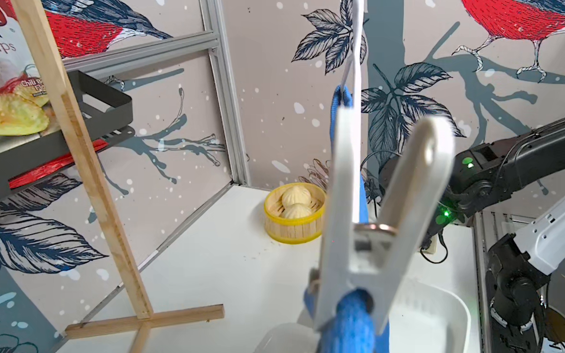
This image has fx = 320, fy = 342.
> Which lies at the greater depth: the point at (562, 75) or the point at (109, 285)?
The point at (109, 285).
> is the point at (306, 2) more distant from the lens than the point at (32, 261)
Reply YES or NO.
YES.
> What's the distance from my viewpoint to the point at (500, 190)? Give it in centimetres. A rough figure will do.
39 cm.
